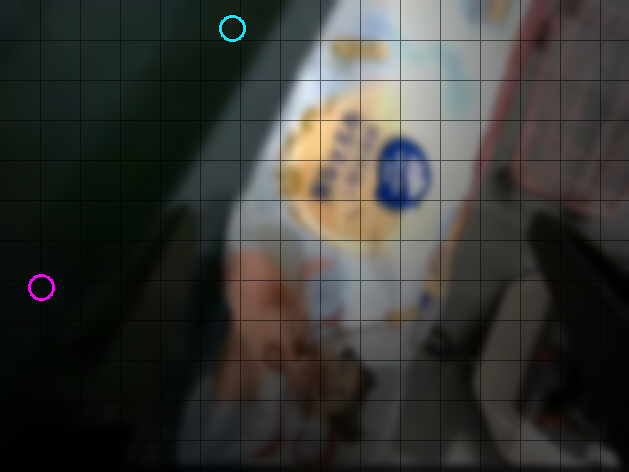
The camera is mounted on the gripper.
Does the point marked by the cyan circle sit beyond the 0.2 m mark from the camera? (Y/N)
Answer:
Y.
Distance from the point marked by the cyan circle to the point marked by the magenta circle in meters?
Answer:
I get 0.195 m.
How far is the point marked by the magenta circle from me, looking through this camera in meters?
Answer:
About 0.243 m.
